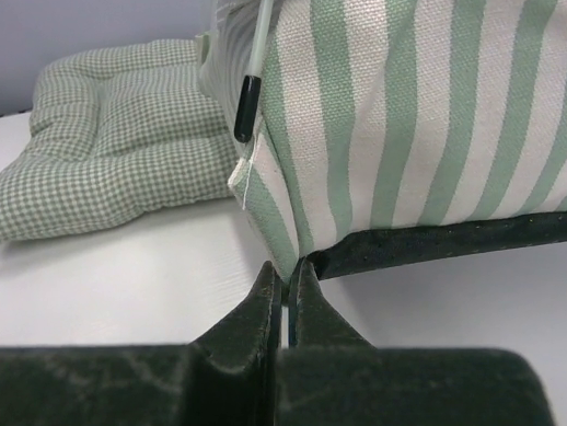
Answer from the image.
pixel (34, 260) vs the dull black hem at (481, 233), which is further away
pixel (34, 260)
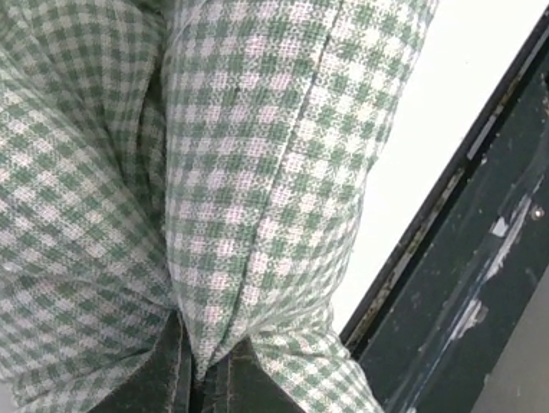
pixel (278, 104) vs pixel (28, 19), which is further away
pixel (28, 19)
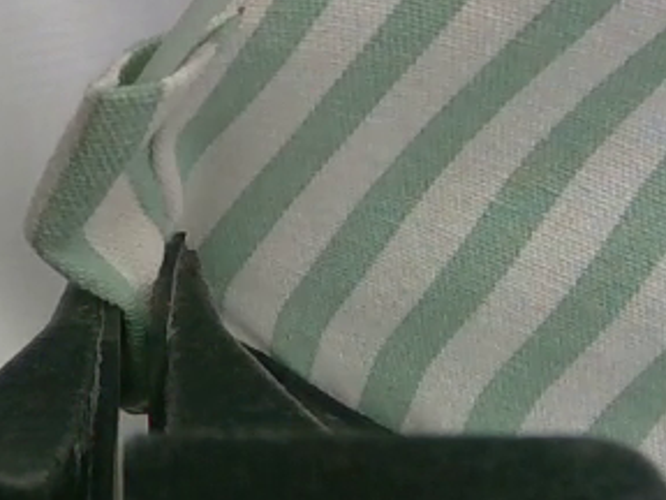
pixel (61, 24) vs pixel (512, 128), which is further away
pixel (61, 24)
